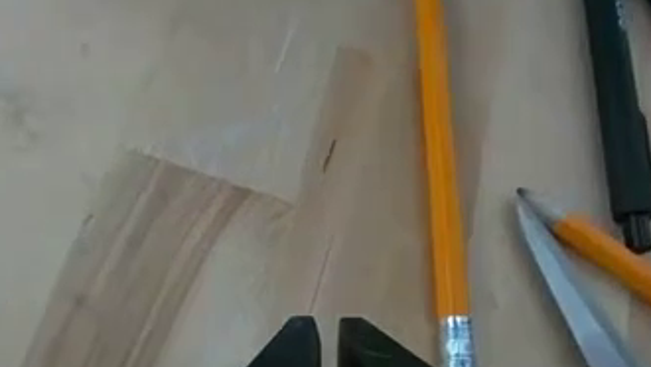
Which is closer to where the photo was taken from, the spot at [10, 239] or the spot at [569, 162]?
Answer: The spot at [10, 239].
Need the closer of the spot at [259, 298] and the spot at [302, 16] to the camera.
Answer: The spot at [259, 298].
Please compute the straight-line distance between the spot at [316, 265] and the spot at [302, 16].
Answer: 78 mm.
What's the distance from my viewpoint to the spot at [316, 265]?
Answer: 160 mm.
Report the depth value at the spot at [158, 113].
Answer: 166 mm.
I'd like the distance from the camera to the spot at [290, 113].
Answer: 178 mm.
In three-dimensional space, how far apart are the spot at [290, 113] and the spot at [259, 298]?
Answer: 54 mm.
